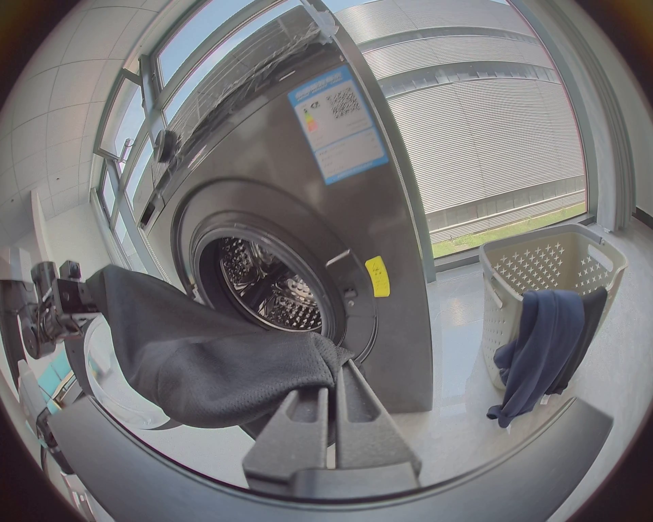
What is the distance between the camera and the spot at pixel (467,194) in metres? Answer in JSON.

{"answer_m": 0.753}

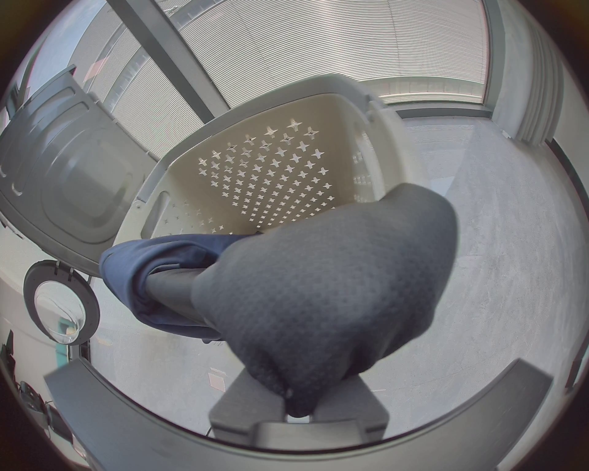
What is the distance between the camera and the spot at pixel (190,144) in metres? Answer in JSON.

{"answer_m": 0.241}

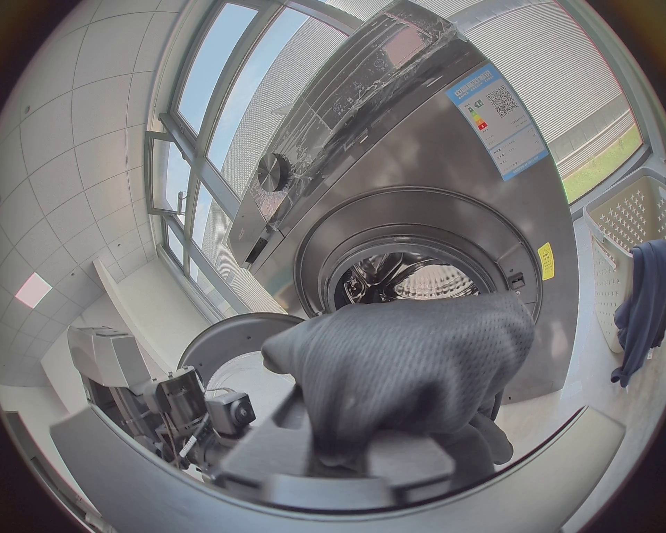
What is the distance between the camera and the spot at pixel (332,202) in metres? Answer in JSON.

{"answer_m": 0.243}

